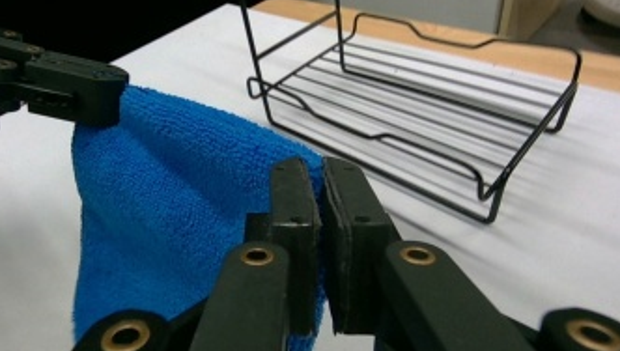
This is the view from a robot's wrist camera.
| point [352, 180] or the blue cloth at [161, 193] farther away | The blue cloth at [161, 193] |
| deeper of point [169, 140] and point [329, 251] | Point [169, 140] |
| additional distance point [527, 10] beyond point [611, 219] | 123cm |
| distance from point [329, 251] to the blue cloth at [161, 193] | 10cm |
